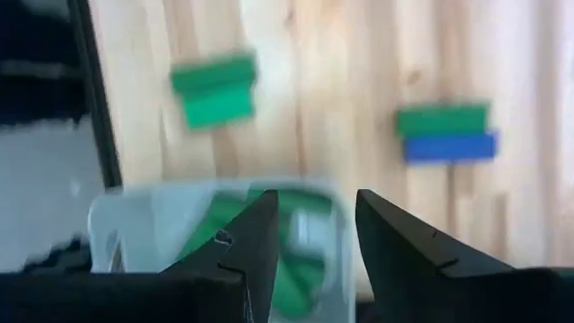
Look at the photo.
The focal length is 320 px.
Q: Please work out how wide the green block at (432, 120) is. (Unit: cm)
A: approximately 2.5 cm
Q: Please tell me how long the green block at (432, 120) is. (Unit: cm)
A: approximately 7.3 cm
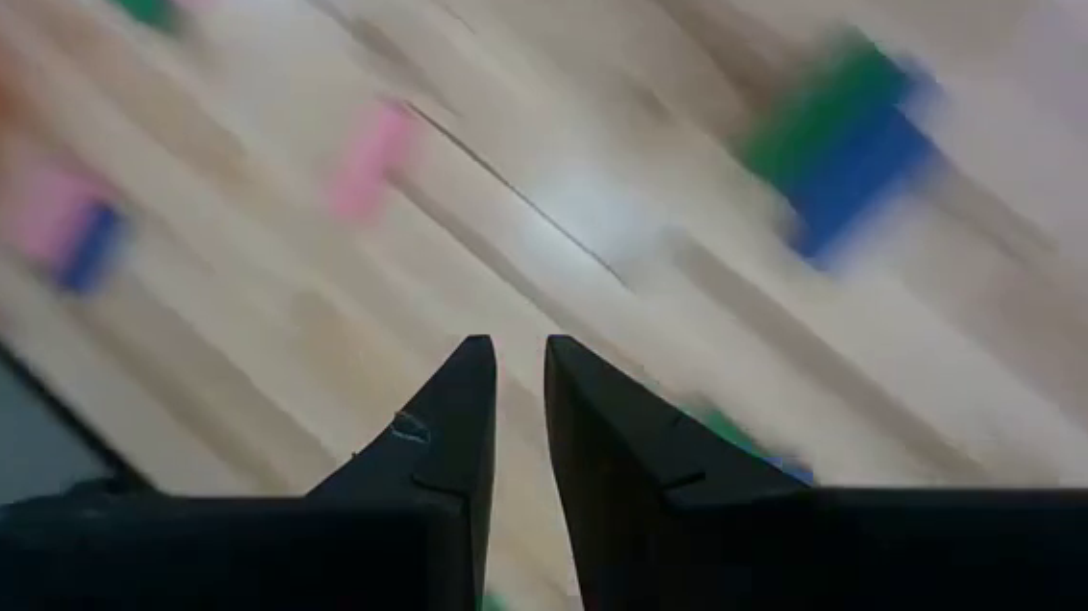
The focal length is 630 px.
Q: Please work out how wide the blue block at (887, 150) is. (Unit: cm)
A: approximately 3.1 cm
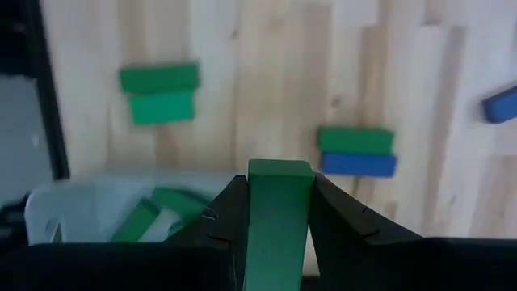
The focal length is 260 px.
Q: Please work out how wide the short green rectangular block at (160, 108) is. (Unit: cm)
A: approximately 2.8 cm
